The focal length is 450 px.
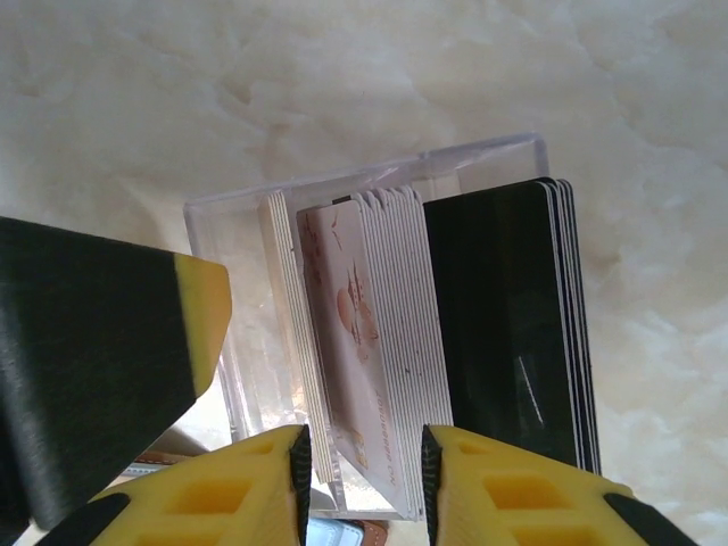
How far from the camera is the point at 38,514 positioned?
8.3 cm

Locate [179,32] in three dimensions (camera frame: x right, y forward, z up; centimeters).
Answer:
(-7.1, 17.0, 9.4)

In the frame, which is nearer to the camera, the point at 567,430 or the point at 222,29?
the point at 567,430

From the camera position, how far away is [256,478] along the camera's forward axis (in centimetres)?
6.9

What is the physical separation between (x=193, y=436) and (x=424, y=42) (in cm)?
18.5

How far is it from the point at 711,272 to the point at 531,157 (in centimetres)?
8.1

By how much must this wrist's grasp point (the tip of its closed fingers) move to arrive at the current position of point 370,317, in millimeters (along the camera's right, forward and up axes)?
(1, 20, 25)

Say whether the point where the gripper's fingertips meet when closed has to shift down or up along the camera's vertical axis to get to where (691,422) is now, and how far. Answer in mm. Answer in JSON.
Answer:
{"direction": "down", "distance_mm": 22}

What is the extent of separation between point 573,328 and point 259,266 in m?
0.12

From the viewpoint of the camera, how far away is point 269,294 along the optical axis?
0.595 feet

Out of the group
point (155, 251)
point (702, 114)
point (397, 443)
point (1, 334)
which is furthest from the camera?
point (702, 114)

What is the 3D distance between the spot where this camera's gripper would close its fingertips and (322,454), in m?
0.04

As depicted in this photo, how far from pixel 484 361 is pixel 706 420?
0.12 m

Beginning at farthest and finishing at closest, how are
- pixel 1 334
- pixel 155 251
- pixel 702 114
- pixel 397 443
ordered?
pixel 702 114
pixel 397 443
pixel 155 251
pixel 1 334

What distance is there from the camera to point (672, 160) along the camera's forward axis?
6.42 inches

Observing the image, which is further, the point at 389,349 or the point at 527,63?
the point at 527,63

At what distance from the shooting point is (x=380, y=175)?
172mm

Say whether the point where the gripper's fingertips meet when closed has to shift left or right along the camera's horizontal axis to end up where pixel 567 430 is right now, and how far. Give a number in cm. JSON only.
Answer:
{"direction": "right", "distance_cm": 4.8}

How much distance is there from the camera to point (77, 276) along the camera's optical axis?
0.08 meters

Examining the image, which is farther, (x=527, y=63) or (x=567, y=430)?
(x=527, y=63)

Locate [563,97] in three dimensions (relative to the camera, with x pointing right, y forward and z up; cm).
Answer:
(7.3, 16.3, 6.6)

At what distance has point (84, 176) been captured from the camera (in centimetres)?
18.1

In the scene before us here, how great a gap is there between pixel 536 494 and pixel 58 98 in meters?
0.21

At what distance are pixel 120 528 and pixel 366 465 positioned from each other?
0.08 meters

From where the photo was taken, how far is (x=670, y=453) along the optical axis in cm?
17.8

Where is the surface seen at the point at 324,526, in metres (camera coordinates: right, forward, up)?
(-0.017, 0.193, -0.108)

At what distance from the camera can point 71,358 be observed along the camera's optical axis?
8.2 centimetres
